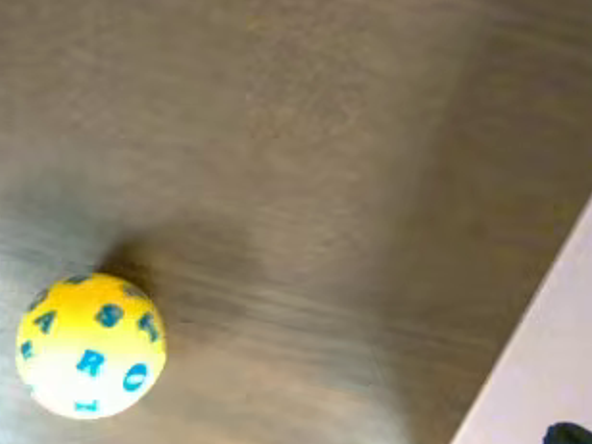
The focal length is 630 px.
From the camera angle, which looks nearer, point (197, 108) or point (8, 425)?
point (197, 108)

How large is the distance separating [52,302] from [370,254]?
0.478 feet

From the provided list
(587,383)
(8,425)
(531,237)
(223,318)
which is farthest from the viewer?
(8,425)

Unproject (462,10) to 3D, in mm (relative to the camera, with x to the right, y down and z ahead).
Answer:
(70, -90, 273)

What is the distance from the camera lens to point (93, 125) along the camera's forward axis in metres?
0.30

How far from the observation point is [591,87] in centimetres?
27.5

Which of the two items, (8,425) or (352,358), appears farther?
(8,425)

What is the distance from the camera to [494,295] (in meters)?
0.30

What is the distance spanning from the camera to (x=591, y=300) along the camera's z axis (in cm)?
24.8

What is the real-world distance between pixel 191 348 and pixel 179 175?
8.9 centimetres

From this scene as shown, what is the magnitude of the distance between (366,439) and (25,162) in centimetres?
22.1

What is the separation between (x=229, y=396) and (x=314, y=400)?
4.4cm

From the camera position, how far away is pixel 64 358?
254mm

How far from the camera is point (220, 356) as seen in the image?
315 mm

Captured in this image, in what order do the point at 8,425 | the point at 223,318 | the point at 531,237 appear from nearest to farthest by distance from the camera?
the point at 531,237 < the point at 223,318 < the point at 8,425

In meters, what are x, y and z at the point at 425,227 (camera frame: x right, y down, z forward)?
(0.059, 0.003, 0.293)

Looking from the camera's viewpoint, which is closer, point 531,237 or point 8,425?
point 531,237

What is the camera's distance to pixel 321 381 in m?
0.31

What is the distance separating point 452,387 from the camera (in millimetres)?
307

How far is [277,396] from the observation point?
317mm

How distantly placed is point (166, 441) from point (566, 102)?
0.26 meters

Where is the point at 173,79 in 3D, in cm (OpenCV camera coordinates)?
(-5.7, -6.6, 29.0)
